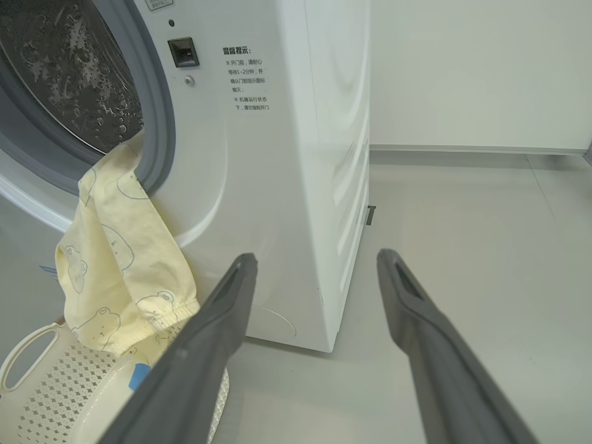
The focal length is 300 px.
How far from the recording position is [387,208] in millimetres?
793

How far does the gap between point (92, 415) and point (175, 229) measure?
0.353 m

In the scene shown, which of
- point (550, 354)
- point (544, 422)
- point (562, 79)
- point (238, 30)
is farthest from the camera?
point (562, 79)

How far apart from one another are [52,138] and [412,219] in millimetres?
712

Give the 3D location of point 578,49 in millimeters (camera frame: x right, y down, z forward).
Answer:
(638, -394, 624)

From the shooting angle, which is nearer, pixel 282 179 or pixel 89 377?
pixel 282 179

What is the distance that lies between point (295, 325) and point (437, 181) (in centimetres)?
62.8

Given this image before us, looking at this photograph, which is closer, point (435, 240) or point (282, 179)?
point (282, 179)

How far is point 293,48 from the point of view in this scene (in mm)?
218

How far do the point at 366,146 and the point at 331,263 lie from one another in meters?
0.315

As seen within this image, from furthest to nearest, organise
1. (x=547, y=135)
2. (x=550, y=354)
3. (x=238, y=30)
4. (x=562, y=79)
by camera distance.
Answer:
1. (x=547, y=135)
2. (x=562, y=79)
3. (x=550, y=354)
4. (x=238, y=30)

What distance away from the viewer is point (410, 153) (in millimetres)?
990

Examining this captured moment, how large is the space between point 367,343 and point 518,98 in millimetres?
708

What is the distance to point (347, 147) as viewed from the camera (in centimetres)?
43.6

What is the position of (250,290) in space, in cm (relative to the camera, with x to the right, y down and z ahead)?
(-1.4, 2.1, 9.7)

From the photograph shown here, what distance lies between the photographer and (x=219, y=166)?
1.018ft

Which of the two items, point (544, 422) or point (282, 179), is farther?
point (544, 422)

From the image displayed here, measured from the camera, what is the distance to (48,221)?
48.1cm

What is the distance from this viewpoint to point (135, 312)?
0.474 meters

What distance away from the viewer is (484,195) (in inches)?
30.53

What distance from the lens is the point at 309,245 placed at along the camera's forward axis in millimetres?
332

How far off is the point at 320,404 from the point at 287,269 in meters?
0.239

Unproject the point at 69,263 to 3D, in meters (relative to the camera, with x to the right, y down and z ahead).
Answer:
(-0.319, 0.059, 0.450)
